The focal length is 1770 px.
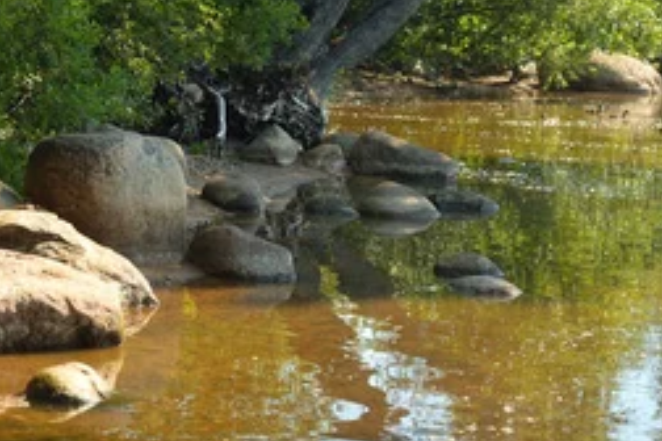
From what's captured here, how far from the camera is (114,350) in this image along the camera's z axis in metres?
10.8

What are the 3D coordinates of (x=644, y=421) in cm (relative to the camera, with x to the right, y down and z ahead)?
(168, 108, 981)

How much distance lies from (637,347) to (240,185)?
608 centimetres

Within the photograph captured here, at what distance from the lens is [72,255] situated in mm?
11812

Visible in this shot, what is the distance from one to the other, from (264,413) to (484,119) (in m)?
21.3

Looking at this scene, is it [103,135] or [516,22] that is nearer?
[103,135]

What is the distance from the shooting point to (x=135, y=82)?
17.6 metres

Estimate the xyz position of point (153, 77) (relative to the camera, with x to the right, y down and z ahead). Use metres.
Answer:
(-1.90, -1.54, 18.87)

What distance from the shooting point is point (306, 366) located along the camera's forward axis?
1069cm

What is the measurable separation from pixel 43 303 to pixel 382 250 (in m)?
5.34

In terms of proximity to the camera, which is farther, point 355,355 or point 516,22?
point 516,22

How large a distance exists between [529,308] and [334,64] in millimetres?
9780

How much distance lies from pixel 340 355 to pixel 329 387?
2.95 feet

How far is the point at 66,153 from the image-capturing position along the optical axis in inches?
546

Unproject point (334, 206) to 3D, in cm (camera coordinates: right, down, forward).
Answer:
(4, -15, 1774)

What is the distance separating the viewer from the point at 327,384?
33.6 ft

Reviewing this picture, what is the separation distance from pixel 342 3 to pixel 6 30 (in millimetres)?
8076

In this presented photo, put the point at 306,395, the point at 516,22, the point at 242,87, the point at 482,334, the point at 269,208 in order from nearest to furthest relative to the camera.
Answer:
1. the point at 306,395
2. the point at 482,334
3. the point at 269,208
4. the point at 242,87
5. the point at 516,22

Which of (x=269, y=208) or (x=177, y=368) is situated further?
(x=269, y=208)

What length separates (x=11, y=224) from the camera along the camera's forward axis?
39.1 feet

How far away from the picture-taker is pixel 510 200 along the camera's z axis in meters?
19.4

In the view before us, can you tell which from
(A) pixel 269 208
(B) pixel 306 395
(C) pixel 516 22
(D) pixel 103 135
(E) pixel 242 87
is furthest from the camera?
(C) pixel 516 22

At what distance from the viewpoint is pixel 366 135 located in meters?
21.8
